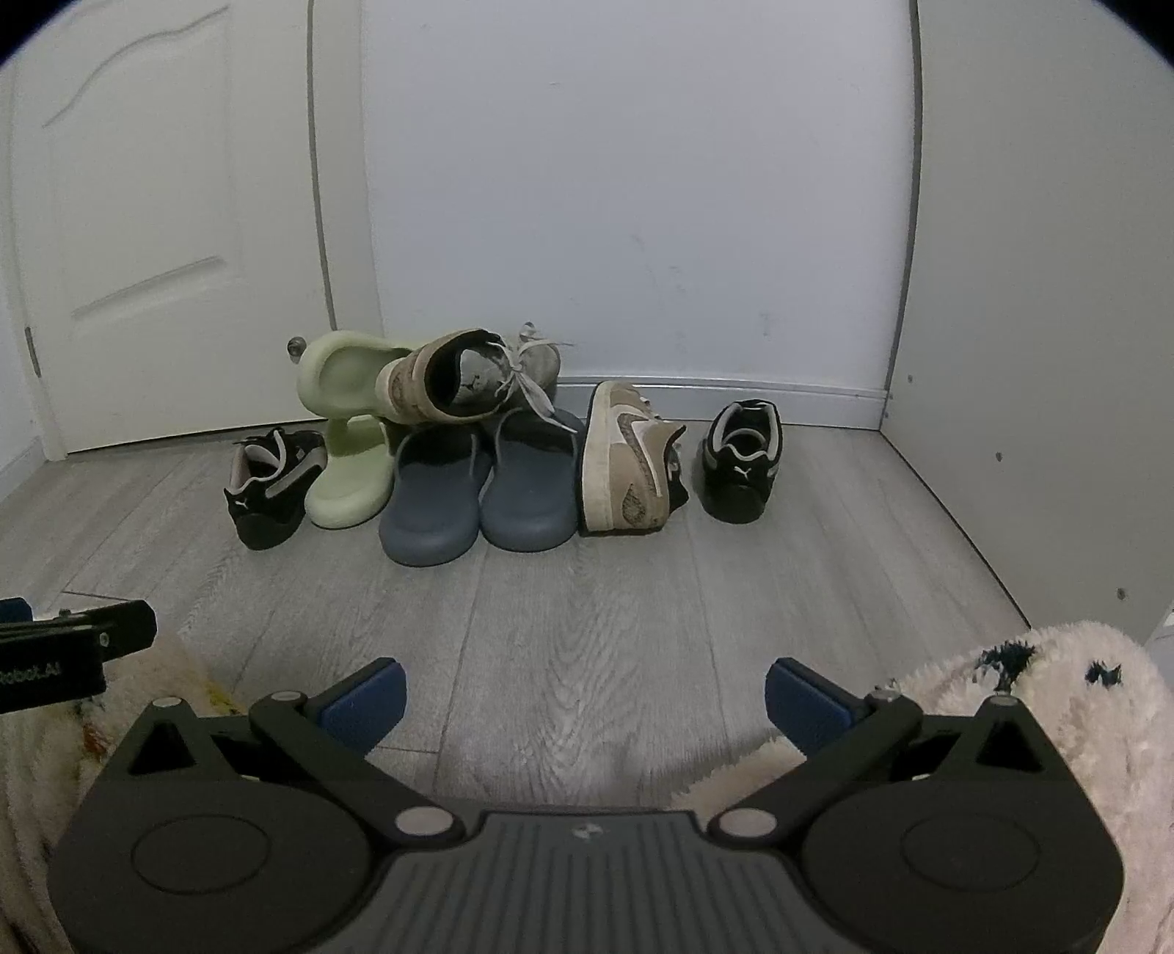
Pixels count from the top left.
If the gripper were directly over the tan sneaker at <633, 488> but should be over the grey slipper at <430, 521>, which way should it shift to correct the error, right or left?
left
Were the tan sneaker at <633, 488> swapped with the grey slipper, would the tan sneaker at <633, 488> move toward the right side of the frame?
no
